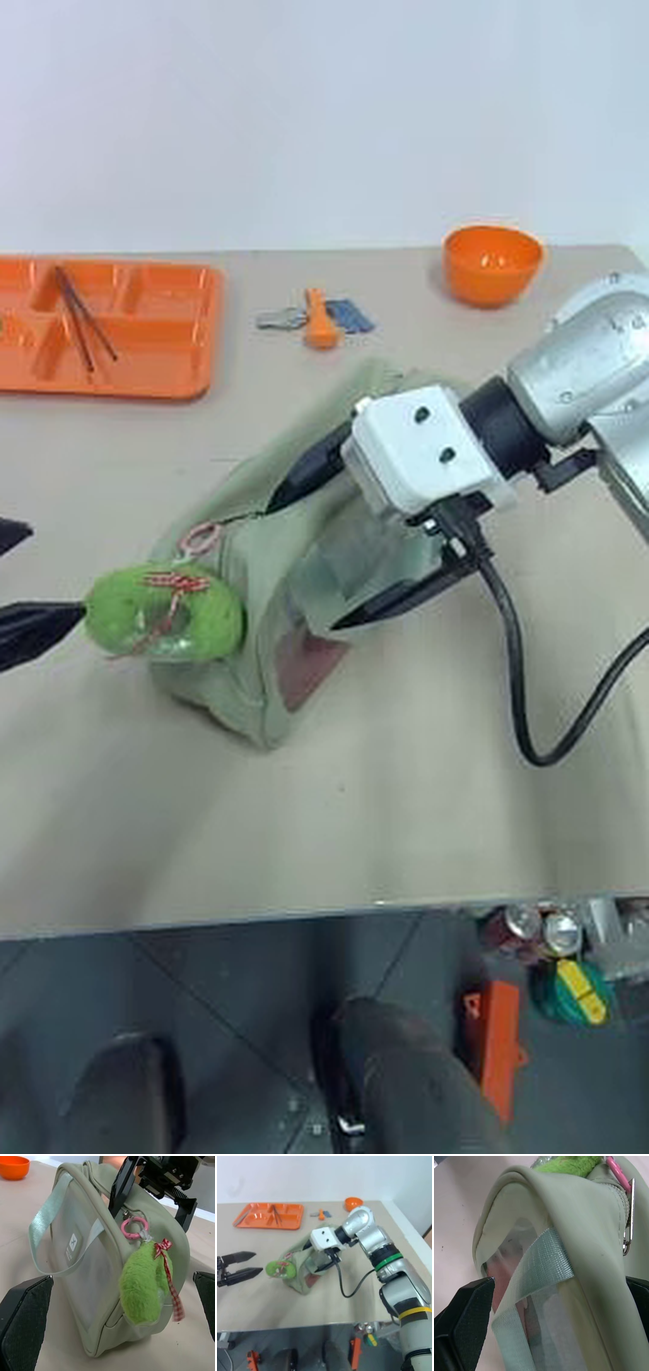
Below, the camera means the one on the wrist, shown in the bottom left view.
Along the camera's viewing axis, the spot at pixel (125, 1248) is 16 cm out.
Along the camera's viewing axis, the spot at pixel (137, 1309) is 13 cm out.
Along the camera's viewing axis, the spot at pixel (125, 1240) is 17 cm out.
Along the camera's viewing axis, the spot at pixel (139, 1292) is 13 cm out.
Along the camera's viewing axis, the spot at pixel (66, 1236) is 27 cm out.
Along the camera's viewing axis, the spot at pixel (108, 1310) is 18 cm out.
